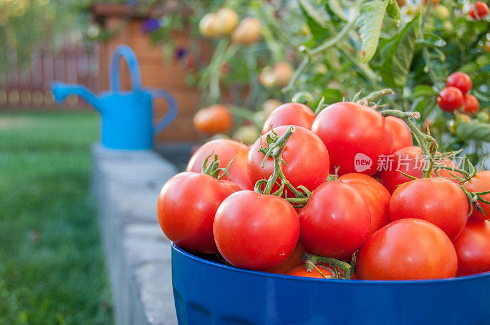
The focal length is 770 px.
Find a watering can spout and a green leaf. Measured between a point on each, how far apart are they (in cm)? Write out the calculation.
Watering can spout: pixel (73, 90), depth ≈ 171.5 cm
Green leaf: pixel (400, 54), depth ≈ 88.7 cm
Difference across the image ≈ 56.0 cm
Depth difference = 171.5 - 88.7 = 82.8 cm
Distance = √(difference across the image² + depth difference²) = √(56.0² + 82.8²) = 100.0 cm
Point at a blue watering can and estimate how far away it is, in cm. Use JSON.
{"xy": [124, 107], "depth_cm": 177.9}
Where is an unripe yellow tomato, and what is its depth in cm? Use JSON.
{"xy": [247, 32], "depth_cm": 140.5}
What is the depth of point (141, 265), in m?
0.977
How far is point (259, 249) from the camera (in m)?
0.715
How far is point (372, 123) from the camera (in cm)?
76.1
